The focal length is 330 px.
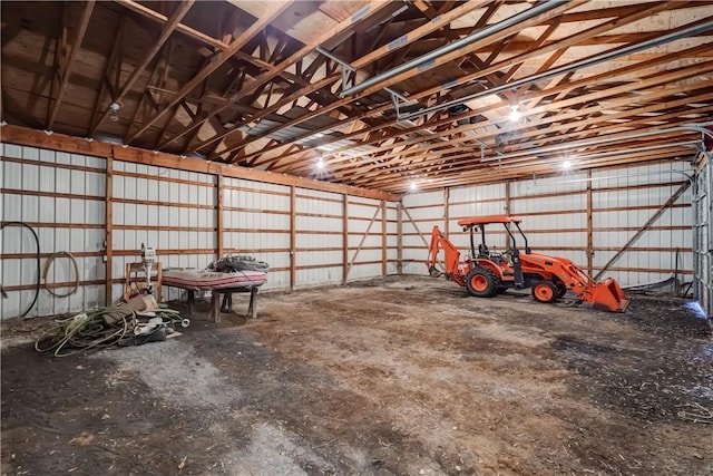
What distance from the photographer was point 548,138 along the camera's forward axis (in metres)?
6.03

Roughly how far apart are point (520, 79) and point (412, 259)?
884 centimetres

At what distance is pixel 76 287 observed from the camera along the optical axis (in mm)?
5613

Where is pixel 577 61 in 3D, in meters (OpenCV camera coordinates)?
(2.14, -1.70, 3.14)

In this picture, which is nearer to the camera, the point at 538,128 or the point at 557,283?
the point at 538,128

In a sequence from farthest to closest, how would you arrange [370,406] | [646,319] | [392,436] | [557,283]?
[557,283]
[646,319]
[370,406]
[392,436]

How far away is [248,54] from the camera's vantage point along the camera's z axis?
3523mm

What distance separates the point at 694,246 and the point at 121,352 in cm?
1018

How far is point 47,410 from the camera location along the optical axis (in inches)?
96.8

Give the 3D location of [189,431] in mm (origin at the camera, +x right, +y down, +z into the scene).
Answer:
(-1114, 1297, 2178)

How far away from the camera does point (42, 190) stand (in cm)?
537

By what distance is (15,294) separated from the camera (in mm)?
5109

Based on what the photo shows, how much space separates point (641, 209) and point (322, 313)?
310 inches

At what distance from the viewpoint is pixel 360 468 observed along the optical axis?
5.95ft

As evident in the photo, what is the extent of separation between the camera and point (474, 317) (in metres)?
5.46

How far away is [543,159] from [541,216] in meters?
2.34

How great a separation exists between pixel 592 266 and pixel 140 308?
9840 millimetres

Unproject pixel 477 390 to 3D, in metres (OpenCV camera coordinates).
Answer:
(1.03, 1.30, 2.76)

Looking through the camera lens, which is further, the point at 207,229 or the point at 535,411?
the point at 207,229

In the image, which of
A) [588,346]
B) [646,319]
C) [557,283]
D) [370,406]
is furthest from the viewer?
[557,283]

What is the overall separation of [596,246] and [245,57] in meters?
9.07

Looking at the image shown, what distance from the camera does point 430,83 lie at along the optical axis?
4137mm

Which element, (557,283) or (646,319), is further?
(557,283)
